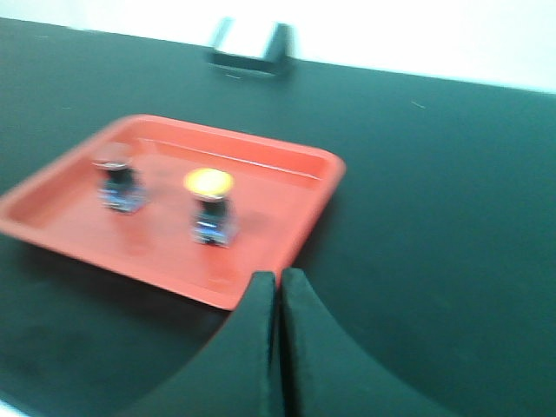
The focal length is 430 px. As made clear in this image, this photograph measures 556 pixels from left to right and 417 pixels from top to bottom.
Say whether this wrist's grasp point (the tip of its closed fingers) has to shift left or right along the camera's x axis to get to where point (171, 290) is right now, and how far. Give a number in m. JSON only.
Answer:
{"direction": "left", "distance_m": 0.092}

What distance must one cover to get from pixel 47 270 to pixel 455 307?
0.392 meters

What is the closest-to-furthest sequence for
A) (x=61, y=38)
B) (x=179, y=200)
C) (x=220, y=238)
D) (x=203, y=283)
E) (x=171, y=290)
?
1. (x=171, y=290)
2. (x=203, y=283)
3. (x=220, y=238)
4. (x=179, y=200)
5. (x=61, y=38)

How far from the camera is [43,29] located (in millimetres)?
1081

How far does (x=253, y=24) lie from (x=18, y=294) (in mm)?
646

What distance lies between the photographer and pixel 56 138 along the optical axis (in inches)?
25.37

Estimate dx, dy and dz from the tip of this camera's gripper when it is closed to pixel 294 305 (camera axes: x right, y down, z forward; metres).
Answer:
(0.004, -0.006, -0.025)

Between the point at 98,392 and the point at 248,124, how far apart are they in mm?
432

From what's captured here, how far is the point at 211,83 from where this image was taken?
0.793 m

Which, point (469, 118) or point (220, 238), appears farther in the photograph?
point (469, 118)

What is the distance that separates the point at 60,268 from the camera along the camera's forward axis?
17.11 inches

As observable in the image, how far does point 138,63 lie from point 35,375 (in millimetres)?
682

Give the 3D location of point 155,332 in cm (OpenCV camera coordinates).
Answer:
(-10.6, 11.9, 37.3)

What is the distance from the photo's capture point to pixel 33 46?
3.219 feet

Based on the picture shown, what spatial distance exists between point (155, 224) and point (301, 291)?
40.3cm

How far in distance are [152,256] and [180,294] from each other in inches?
3.45

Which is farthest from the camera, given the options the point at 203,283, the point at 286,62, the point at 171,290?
the point at 286,62

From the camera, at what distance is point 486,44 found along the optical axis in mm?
723

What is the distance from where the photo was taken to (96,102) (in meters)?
0.742

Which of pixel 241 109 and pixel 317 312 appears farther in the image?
pixel 241 109

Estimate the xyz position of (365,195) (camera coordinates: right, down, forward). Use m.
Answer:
(0.104, 0.002, 0.514)

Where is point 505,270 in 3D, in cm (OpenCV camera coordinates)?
(21.8, 7.3, 41.8)

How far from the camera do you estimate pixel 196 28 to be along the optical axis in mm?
942

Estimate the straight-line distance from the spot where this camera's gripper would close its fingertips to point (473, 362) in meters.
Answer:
0.290

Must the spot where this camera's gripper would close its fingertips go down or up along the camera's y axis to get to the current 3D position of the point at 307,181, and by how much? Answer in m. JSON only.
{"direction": "up", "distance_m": 0.047}

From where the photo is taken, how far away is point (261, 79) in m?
0.801

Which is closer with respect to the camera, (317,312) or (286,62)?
(317,312)
